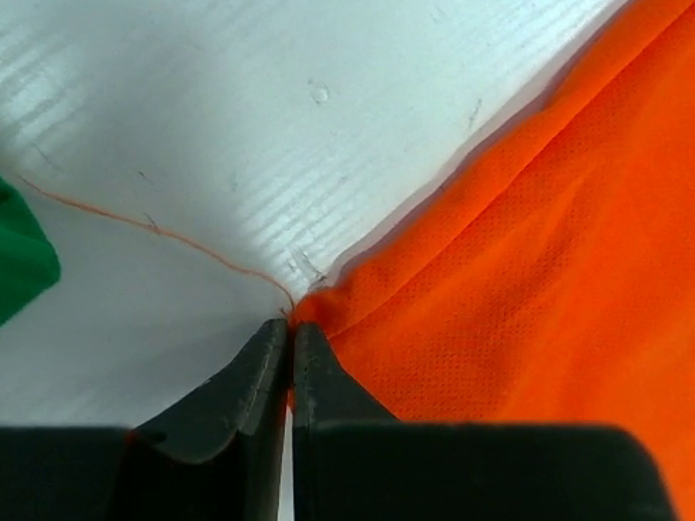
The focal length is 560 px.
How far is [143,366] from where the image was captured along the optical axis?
0.454 ft

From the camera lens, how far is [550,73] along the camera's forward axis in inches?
6.01

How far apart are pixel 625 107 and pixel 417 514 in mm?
158

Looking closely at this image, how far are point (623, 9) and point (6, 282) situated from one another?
16.4 cm

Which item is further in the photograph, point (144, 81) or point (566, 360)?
point (566, 360)

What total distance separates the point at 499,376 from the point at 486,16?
103 millimetres

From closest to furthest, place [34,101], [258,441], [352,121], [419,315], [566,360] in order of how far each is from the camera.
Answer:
[258,441]
[34,101]
[352,121]
[419,315]
[566,360]

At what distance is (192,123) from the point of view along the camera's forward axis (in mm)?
124

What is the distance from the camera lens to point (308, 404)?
0.287 feet

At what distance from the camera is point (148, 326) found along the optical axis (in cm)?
13.6

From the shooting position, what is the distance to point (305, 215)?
0.14 metres

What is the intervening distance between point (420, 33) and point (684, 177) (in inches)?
3.84

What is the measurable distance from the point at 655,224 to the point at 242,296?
129 millimetres

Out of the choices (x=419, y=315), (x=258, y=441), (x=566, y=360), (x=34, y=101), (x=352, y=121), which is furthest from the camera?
(x=566, y=360)

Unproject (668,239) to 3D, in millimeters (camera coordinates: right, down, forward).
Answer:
(102, -6, 182)

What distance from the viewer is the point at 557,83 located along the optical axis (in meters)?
0.15

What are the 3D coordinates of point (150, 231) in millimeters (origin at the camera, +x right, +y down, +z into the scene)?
(-47, -7, 129)

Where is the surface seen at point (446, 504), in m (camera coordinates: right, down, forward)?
(0.006, 0.014, 0.031)

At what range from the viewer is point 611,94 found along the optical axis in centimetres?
15.7

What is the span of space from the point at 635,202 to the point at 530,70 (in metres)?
0.06

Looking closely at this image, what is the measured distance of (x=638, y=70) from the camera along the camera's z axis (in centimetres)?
15.7

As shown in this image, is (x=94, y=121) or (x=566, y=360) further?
(x=566, y=360)
